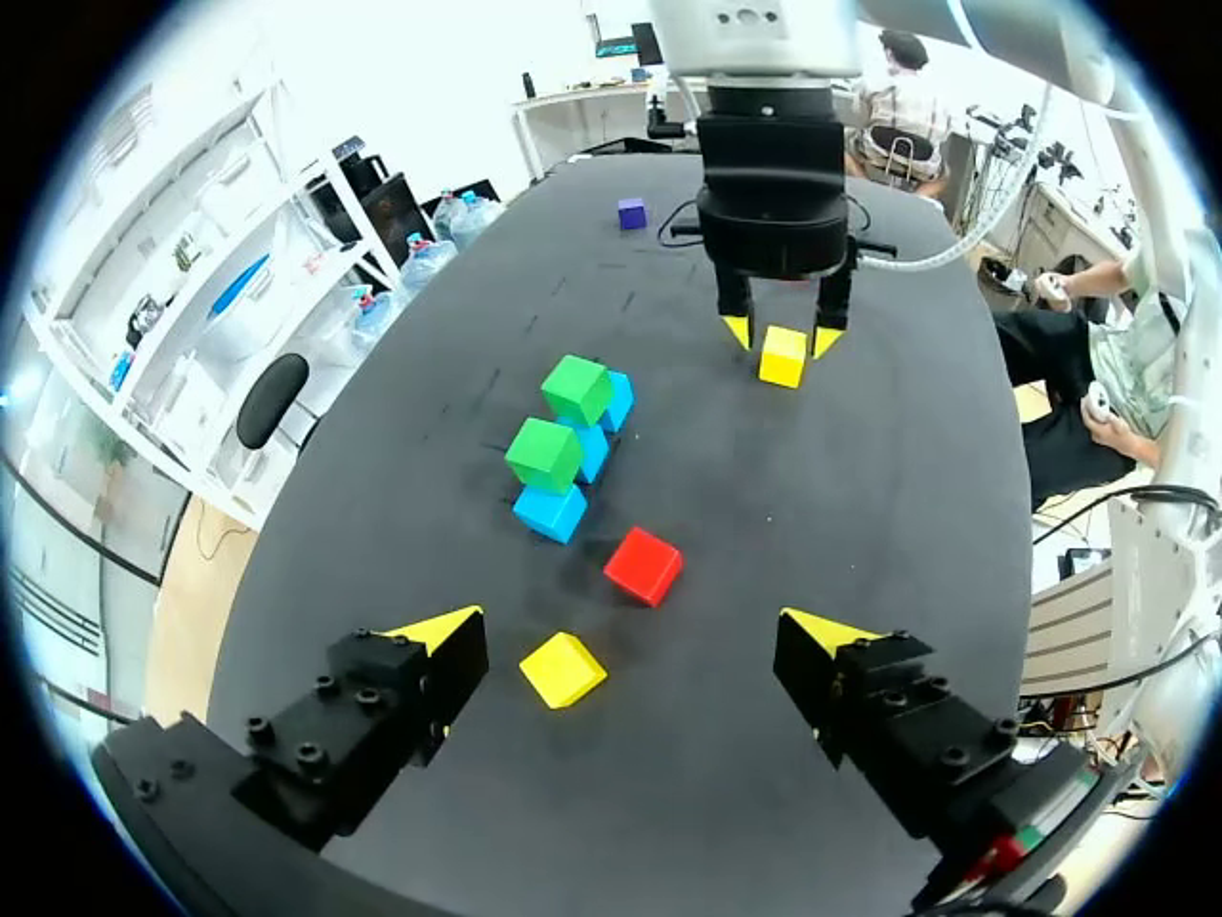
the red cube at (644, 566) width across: 3.4 cm
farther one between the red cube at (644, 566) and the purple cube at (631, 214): the purple cube
